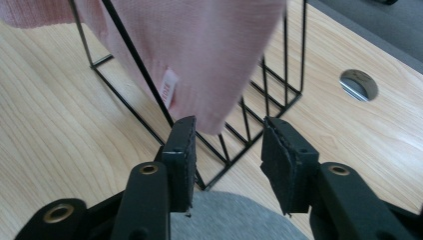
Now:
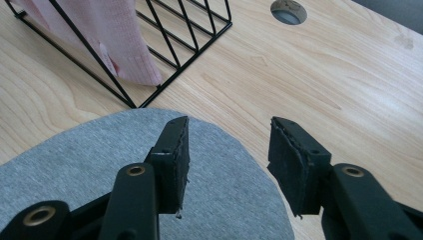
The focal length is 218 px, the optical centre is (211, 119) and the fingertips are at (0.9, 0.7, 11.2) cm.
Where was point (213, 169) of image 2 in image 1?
out of view
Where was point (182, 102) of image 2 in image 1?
[250, 183]
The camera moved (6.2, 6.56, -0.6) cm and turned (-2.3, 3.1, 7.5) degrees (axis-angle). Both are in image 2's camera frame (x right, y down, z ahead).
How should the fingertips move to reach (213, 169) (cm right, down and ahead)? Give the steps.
Match in image 1: out of view, so can't triangulate
Estimated depth: about 18.8 cm
Right of the camera = (x - centre x) * depth / focal length = (213 - 211) * 18.8 / 218 = 0.2 cm
Down from the camera = (y - centre y) * depth / focal length = (169 - 119) * 18.8 / 218 = 4.3 cm
From the fingertips = (right, down, depth) - fingertips = (0.2, 4.3, 18.8) - (0.9, 0.7, 11.2) = (-0.7, 3.6, 7.6) cm
Between the fingers? no
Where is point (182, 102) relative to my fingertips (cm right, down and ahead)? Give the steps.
Match in image 1: (250, 183)
Lens distortion: small
Without the rotation = (250, 183) rotated by (2.3, -3.1, -7.5) degrees = (245, 168)
Disparity in y = 168 - 102 = 66 px
Pixels from centre = 168 - 119 = 49 px
Depth = (focal length * move down - pixels from centre * move ahead) / disparity = (218 * 6.56 - 49 * (-0.6)) / 66 = (1430.08 - (-29.4)) / 66 = 1459.48 / 66 = 22.1 cm
Right of the camera = (x - centre x) * depth / focal length = (182 - 211) * 22.1 / 218 = -2.9 cm
Down from the camera = (y - centre y) * depth / focal length = (102 - 119) * 22.1 / 218 = -1.7 cm
From the fingertips = (right, down, depth) - fingertips = (-2.9, -1.7, 22.1) - (0.9, 0.7, 11.2) = (-3.8, -2.4, 10.9) cm
Between the fingers? no
